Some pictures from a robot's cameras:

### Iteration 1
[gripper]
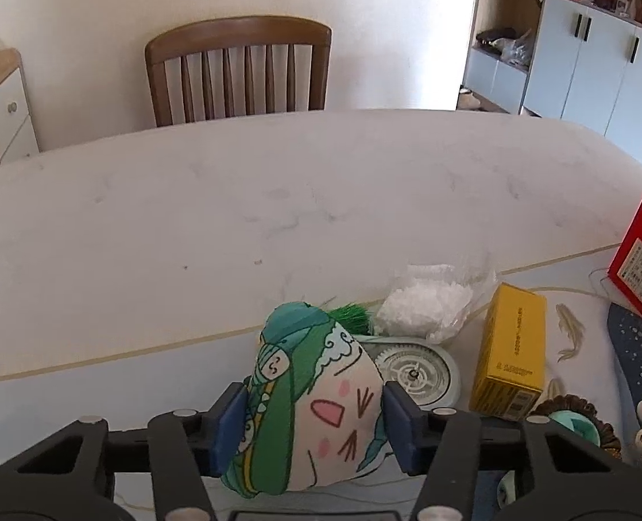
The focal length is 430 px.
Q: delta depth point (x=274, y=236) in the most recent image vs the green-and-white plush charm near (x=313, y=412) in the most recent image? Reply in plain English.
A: Point (x=274, y=236) in the most recent image sits 17.3 centimetres further back.
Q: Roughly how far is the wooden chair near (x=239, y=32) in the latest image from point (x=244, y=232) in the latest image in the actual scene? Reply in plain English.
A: Roughly 80.9 centimetres in a straight line.

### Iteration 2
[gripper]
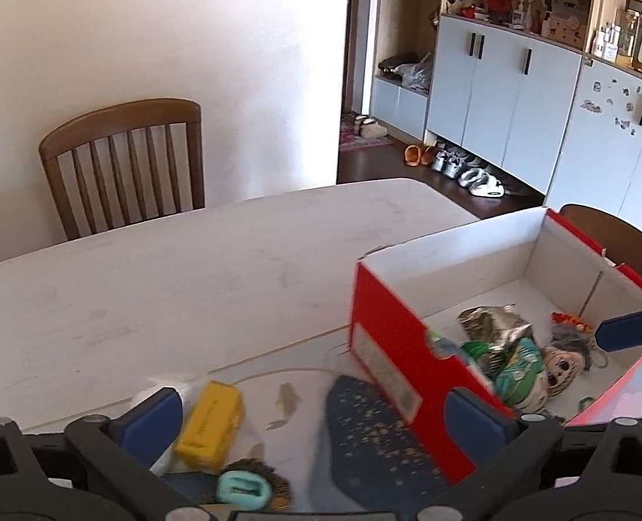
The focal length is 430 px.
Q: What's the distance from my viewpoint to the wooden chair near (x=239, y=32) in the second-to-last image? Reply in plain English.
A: Somewhere near 90.9 centimetres.
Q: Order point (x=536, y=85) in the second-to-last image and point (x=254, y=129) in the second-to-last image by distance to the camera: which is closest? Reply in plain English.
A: Point (x=254, y=129) in the second-to-last image, I think.

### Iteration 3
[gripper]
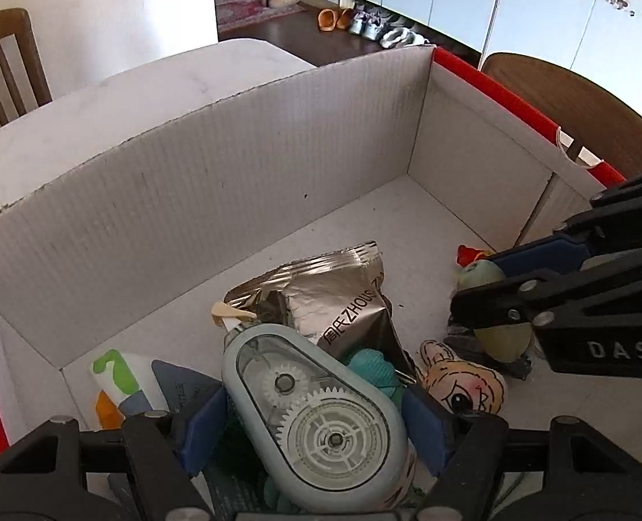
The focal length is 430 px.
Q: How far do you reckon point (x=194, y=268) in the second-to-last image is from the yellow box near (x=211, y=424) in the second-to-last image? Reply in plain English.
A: The distance is about 24.6 centimetres.
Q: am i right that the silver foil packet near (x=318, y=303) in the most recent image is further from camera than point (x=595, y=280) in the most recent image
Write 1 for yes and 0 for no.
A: 1
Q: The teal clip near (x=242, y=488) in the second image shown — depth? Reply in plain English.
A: Depth: 27.9 centimetres.
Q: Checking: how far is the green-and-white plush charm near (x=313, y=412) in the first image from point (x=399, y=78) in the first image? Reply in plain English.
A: ~127.5 centimetres
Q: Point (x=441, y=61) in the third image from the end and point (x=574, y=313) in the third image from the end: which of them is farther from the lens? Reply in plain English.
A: Point (x=441, y=61) in the third image from the end.
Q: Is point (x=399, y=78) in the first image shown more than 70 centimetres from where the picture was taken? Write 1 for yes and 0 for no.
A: 1
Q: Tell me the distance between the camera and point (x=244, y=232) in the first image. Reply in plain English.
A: I'd say 30.8 centimetres.
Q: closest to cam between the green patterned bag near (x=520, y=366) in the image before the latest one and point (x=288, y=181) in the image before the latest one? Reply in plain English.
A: the green patterned bag near (x=520, y=366) in the image before the latest one
